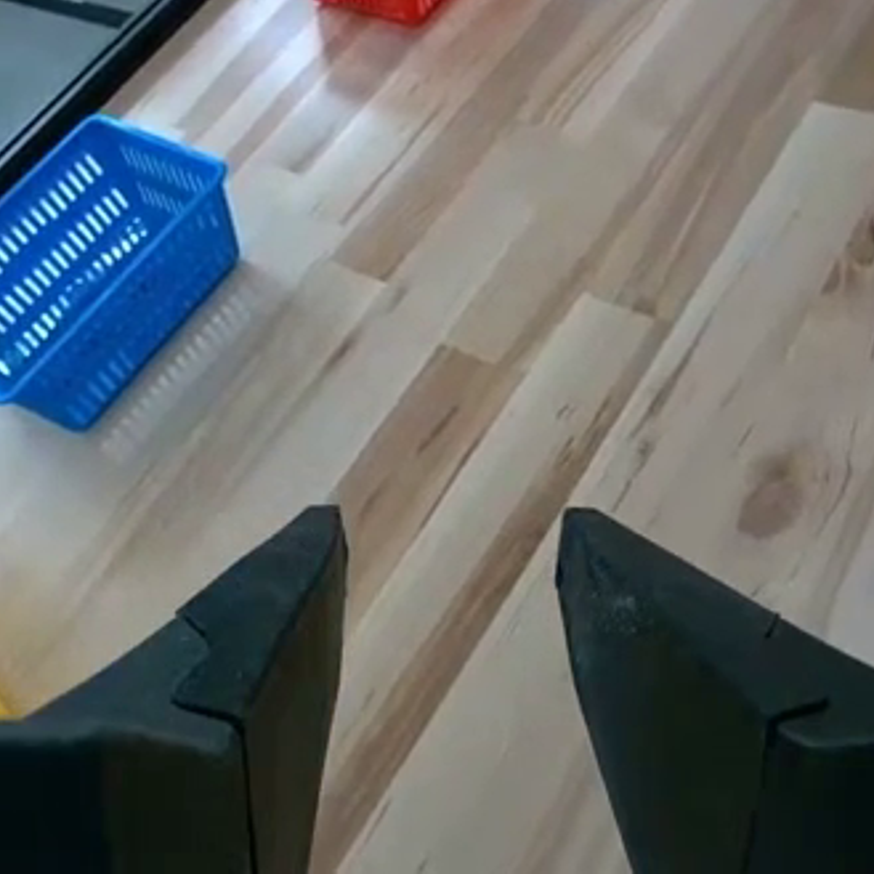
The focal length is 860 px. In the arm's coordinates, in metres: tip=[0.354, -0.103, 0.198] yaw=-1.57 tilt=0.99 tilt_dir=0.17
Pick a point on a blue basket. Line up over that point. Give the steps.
Blue basket: at (49, 304)
Spot straight below the gripper: (581, 831)
Gap right in the picture ≈ -0.252 m
Gap up in the picture ≈ 0.272 m
Picture right, in the arm's axes = (cos(yaw), sin(yaw)) = (cos(-1.57), sin(-1.57)) = (0.001, -1.000)
Picture up, in the arm's axes = (-sin(yaw), cos(yaw)) = (1.000, 0.001)
Move = gap right × picture right + gap up × picture up = -0.252 × (0.001, -1.000) + 0.272 × (1.000, 0.001) = (0.272, 0.252) m
Target = tip + move = (0.354, -0.103) + (0.272, 0.252) = (0.626, 0.149) m
Distance to move = √(0.272² + 0.252²) = 0.371 m
Already lined up (within 0.02 m)? 0.371 ≥ 0.02, so no
